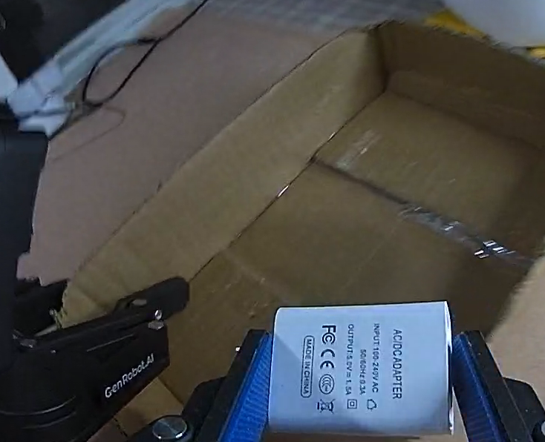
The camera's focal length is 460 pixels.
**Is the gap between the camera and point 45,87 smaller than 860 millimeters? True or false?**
true

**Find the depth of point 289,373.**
about 111 millimeters

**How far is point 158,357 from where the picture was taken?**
about 178 millimeters

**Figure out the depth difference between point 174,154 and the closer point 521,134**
about 108 millimeters

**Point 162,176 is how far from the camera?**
about 341 millimeters

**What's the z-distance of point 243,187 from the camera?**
about 268 millimeters

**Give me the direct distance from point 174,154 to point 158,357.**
about 206 millimeters

